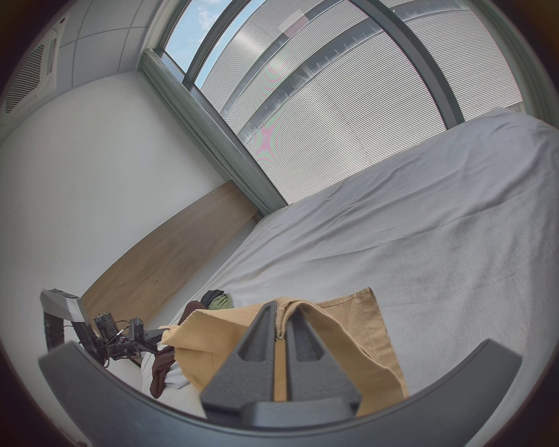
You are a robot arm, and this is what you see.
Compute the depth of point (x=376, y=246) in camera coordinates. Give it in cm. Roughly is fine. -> It's about 30 cm away.
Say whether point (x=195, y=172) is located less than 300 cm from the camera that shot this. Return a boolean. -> true
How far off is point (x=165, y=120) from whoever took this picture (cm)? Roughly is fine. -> 108 cm from the camera.
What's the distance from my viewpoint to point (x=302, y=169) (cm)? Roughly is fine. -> About 113 cm.
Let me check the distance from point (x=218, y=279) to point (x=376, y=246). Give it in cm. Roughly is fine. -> Close to 77 cm.
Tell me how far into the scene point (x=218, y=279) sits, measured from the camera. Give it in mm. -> The camera is 770 mm from point (x=218, y=279).
